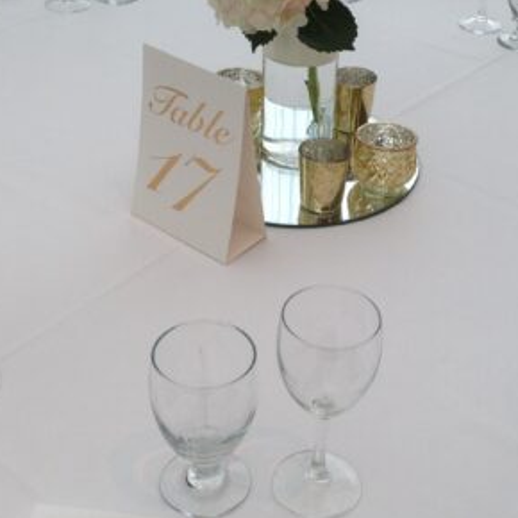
object width the table number card seen at (197, 159):
0.11 m.
length of the table number card seen at (197, 159):
0.20 m.
gripper opening for the clear glass vase seen at (295, 97):
0.07 m.
the clear glass vase seen at (295, 97) actual length:
0.14 m.
